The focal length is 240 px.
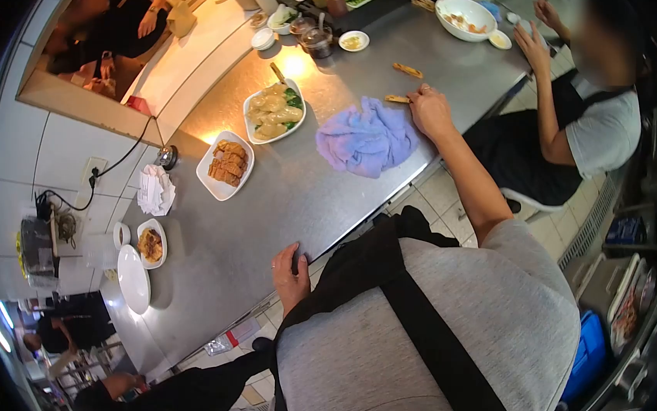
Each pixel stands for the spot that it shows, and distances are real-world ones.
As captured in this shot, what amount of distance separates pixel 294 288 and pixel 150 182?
0.52 meters

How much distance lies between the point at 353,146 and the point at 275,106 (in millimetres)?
185

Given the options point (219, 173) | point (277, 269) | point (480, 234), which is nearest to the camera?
point (480, 234)

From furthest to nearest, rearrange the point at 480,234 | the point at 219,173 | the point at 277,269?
the point at 219,173 → the point at 277,269 → the point at 480,234

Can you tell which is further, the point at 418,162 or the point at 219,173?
the point at 219,173

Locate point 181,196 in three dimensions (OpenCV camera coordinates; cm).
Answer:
(-47.3, -3.1, 65.6)

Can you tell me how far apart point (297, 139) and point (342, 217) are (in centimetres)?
20.9

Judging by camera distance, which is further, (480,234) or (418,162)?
(418,162)

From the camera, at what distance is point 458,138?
0.37 m

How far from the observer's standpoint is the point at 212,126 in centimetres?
60.6

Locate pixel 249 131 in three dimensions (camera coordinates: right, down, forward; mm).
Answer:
(-185, -174, 518)

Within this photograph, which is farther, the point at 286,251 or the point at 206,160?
the point at 206,160

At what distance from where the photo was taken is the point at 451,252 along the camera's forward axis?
0.701 feet

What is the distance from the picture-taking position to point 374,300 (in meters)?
0.22

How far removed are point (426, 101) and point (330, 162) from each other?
9.28 inches

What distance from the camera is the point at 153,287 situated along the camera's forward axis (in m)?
0.62

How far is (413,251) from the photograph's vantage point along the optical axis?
0.24 metres

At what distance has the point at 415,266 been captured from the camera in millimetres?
225

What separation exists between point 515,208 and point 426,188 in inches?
19.63

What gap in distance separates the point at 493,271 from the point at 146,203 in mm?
803

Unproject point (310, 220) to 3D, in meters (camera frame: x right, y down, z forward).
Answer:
(-0.038, 0.033, 0.507)

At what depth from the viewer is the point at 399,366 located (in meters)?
0.15

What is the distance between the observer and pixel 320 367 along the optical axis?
192 mm
